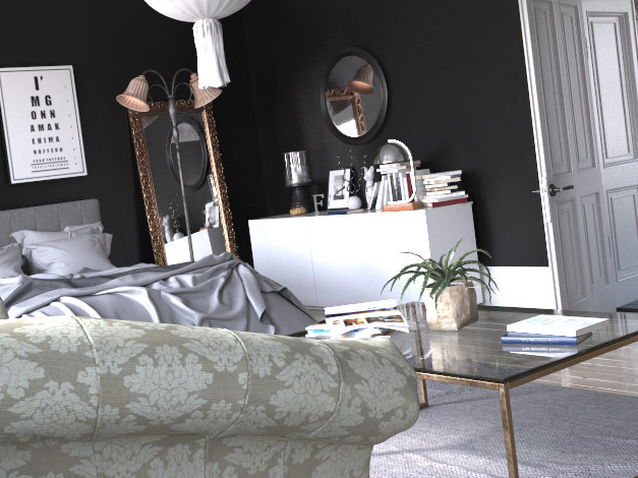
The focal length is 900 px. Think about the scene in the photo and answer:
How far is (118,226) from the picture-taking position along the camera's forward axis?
8.70m

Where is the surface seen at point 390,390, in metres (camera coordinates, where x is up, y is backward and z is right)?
(-0.31, -1.91, 0.15)

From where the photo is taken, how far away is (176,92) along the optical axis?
30.0ft

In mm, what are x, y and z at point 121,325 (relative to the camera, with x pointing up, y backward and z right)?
(-159, -1626, -360)

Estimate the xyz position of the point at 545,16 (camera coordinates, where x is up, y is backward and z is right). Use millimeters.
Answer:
(1477, -6100, 1499)

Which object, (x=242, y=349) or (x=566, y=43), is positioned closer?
(x=242, y=349)

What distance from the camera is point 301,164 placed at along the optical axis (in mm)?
8990

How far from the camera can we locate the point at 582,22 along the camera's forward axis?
21.7 ft

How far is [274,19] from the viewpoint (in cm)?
930

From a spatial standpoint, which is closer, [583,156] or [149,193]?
[583,156]

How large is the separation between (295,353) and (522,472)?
2276 mm

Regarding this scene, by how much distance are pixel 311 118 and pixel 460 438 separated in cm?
533

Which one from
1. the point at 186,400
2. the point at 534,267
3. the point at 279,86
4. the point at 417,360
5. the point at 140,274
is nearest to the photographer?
the point at 186,400

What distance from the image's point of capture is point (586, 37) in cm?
673

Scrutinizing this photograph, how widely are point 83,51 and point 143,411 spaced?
7.49 metres

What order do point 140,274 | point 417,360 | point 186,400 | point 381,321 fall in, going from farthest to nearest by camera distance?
point 140,274 > point 381,321 > point 417,360 > point 186,400

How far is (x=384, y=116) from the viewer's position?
27.1 ft

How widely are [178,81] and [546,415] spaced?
19.3 ft

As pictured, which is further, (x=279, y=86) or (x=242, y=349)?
(x=279, y=86)

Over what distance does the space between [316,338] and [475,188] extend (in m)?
3.87

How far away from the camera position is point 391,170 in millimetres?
7871

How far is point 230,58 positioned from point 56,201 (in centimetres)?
255

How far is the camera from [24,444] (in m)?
1.62
